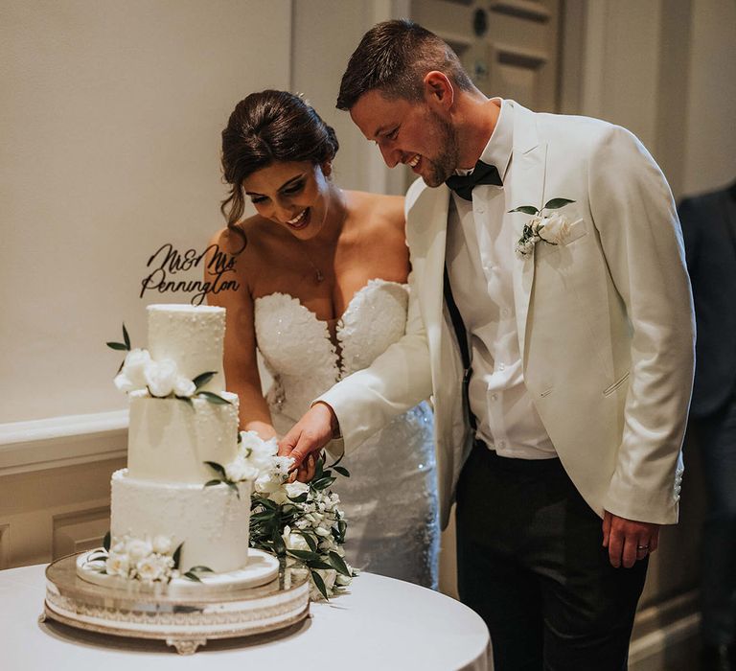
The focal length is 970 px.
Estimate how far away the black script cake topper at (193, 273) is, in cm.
282.4
